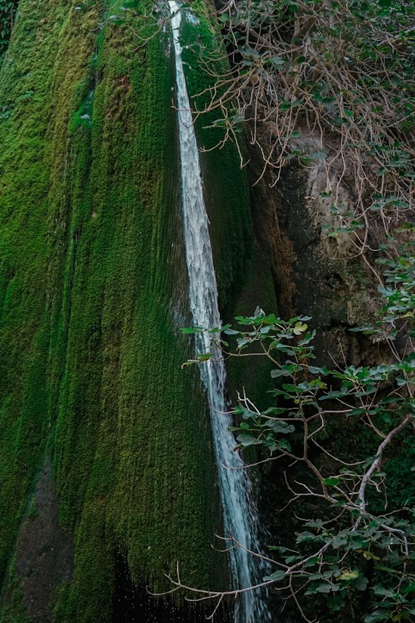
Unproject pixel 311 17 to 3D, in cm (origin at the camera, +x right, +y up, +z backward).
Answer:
(94, 267, -863)

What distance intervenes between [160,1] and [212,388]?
3947mm

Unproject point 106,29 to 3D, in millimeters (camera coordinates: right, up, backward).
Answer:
(-974, 2736, -9250)

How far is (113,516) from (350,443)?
2.42 metres

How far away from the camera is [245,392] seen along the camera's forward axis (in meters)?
8.17

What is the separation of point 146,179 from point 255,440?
304 centimetres

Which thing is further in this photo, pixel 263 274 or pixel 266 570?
pixel 263 274

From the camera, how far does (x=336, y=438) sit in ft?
28.5

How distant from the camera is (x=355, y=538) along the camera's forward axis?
6360 mm

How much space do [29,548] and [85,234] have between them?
269 cm

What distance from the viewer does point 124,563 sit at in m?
7.13

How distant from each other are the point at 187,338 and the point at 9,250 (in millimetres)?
1973

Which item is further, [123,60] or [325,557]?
[123,60]

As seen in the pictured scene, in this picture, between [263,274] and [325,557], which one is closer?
[325,557]

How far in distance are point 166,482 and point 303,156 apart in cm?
311

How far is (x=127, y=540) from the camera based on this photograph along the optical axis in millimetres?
7212

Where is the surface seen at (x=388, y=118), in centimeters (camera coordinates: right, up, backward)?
(176, 188, -926)

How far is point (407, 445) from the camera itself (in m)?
8.42

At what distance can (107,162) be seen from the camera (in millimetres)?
8585

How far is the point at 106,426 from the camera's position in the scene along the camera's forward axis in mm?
7623

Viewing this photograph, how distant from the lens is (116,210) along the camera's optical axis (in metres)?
8.40
